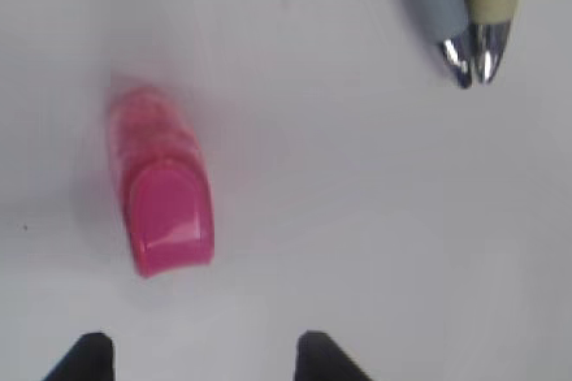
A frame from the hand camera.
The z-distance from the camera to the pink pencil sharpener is 129 mm.
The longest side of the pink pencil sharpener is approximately 44 mm.
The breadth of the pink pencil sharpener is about 19 mm.
